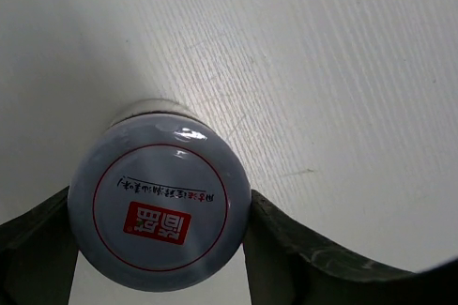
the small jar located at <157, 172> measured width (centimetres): 5.8
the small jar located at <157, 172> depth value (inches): 4.4
